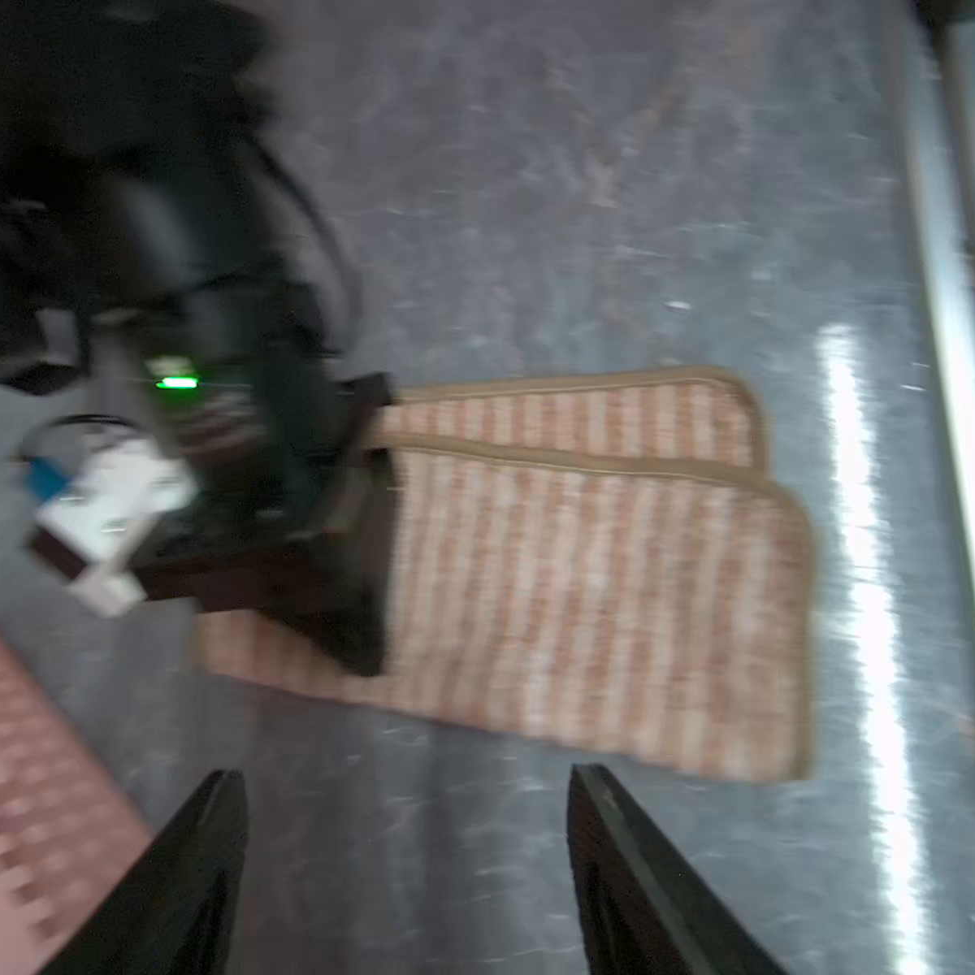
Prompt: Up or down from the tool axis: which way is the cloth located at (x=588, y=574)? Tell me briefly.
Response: Go down.

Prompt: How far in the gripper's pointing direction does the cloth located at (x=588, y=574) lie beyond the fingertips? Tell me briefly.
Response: Close to 11.4 centimetres.

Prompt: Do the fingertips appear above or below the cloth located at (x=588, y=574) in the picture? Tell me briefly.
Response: The fingertips appear below the cloth located at (x=588, y=574) in the picture.

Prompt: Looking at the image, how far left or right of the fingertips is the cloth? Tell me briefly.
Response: From here, 7.1 centimetres right.

